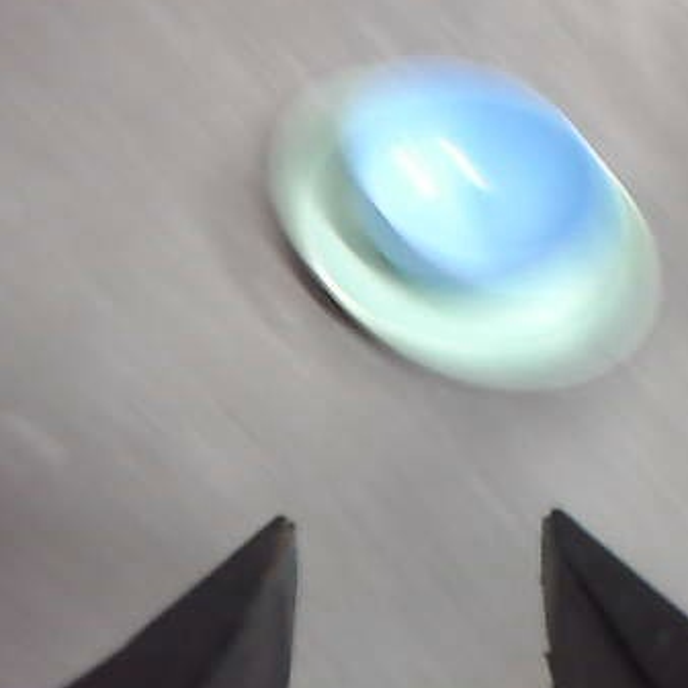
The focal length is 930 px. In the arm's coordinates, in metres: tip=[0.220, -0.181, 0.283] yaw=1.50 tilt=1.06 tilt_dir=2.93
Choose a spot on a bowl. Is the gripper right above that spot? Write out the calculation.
Bowl: pixel (469, 173)
Spot straight below the gripper: below the image
Offset right in the image ≈ 0.085 m
Offset up in the image ≈ 0.341 m
Image right, in the arm's axes = (cos(yaw), sin(yaw)) = (cos(1.50), sin(1.50)) = (0.071, 0.997)
Image up, in the arm's axes = (-sin(yaw), cos(yaw)) = (-0.997, 0.071)
Move = offset right × image right + offset up × image up = 0.085 × (0.071, 0.997) + 0.341 × (-0.997, 0.071) = (-0.334, 0.109) m
Goal = tip + move = (0.220, -0.181) + (-0.334, 0.109) = (-0.114, -0.072) m
Distance to move = √((-0.334)² + 0.109²) = 0.351 m
Lined up (within 0.02 m)? 0.351 ≥ 0.02, so no
